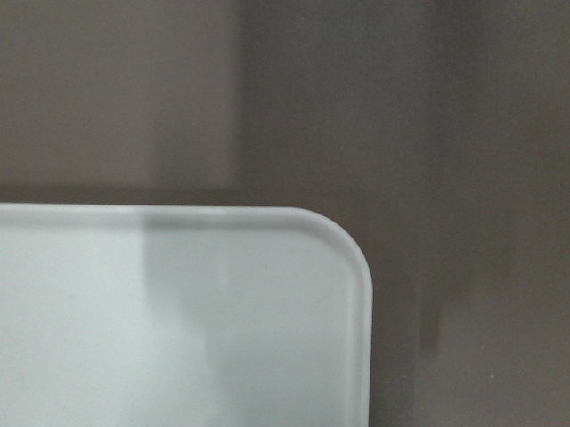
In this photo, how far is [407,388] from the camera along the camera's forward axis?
18.2 cm

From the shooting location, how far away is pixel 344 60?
0.172 metres

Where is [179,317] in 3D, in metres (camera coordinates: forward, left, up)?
(0.188, 0.049, -0.048)

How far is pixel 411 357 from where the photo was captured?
0.592 ft

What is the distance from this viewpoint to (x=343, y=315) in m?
0.181

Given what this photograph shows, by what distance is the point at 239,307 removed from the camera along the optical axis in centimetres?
18.5

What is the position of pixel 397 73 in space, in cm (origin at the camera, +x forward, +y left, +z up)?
(17.1, -4.6, 5.8)

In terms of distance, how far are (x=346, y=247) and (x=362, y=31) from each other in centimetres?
9.0

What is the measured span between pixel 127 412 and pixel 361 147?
0.536 ft

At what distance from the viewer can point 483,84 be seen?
16.8 cm

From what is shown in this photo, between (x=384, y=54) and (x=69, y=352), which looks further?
(x=69, y=352)

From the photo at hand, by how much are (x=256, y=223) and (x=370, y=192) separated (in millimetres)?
51

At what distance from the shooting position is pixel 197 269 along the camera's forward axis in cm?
18.5

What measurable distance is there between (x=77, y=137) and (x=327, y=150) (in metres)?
0.112

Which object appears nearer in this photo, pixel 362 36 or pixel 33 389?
pixel 362 36

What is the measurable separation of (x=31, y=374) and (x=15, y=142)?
0.362 ft

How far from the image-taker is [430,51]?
169mm

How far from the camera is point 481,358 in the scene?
17.8cm

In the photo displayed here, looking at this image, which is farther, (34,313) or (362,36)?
(34,313)

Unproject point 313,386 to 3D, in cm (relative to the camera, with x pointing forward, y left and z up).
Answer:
(18.5, -1.2, -7.8)

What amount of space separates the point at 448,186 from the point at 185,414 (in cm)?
15.7
